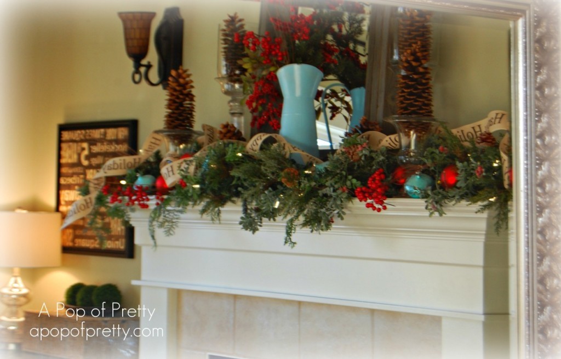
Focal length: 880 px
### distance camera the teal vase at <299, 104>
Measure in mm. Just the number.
2645

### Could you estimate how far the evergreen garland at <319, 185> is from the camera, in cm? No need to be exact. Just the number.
244

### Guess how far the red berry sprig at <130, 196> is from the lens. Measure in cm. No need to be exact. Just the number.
270

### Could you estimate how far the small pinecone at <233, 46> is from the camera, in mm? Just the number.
2760

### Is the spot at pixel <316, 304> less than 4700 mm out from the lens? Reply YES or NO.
YES

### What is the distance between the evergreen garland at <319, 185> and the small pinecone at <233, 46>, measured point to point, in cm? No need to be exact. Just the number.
60

